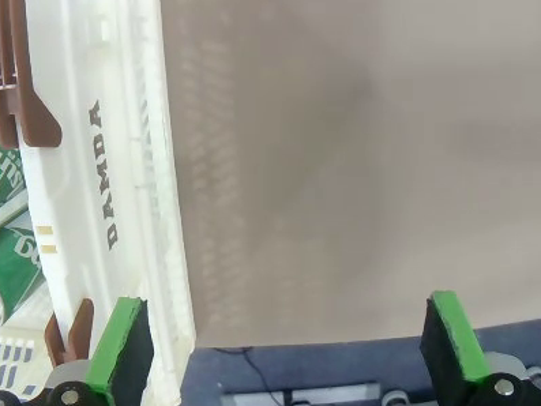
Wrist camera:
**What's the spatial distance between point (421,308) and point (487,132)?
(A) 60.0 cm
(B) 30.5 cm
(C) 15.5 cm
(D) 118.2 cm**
C

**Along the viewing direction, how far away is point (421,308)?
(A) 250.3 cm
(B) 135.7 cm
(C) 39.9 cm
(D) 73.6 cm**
C

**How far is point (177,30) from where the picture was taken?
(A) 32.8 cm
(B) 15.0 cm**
A

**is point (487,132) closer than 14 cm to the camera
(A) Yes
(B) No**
B

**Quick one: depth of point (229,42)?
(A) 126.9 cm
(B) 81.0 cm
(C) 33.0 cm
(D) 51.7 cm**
C

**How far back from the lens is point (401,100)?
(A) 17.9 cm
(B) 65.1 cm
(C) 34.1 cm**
C

